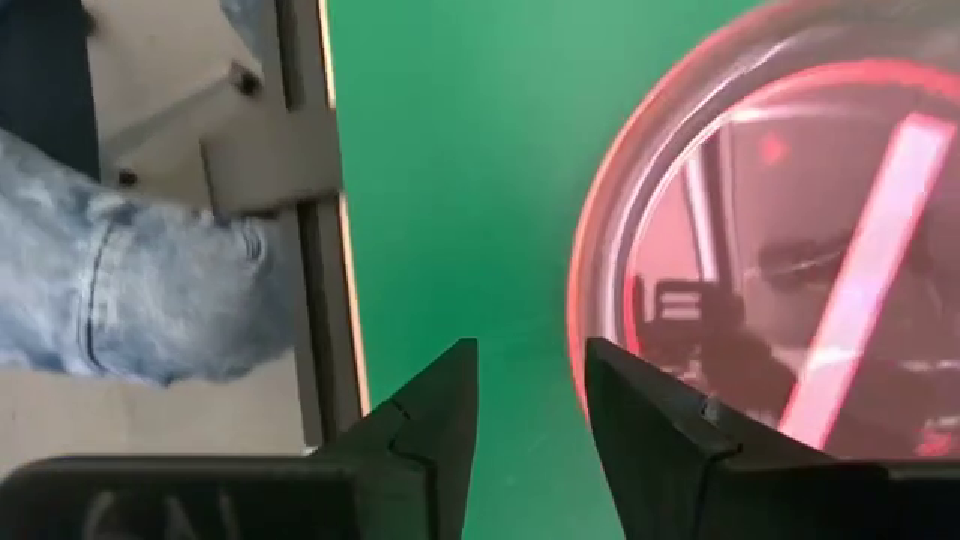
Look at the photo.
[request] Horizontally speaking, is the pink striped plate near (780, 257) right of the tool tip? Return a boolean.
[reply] True
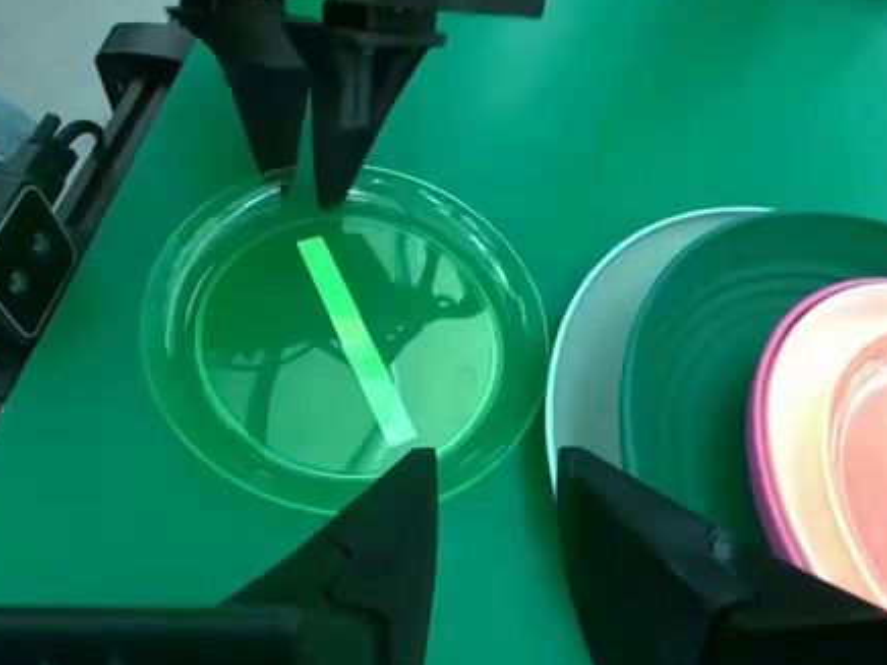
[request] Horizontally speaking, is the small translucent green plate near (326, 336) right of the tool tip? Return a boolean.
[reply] False
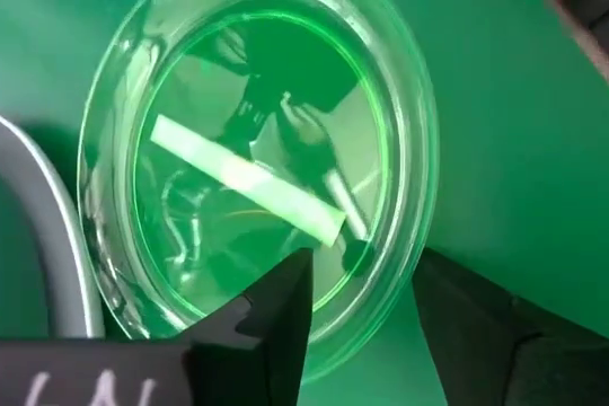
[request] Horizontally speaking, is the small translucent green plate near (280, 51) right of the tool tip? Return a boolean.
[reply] False
